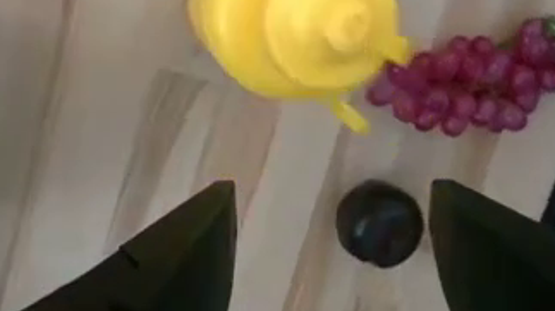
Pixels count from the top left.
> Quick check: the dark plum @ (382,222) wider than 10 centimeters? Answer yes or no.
No.
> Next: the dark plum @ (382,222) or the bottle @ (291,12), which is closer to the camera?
That would be the bottle.
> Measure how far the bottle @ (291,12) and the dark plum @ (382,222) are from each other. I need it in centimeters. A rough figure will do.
The distance is about 21 centimeters.
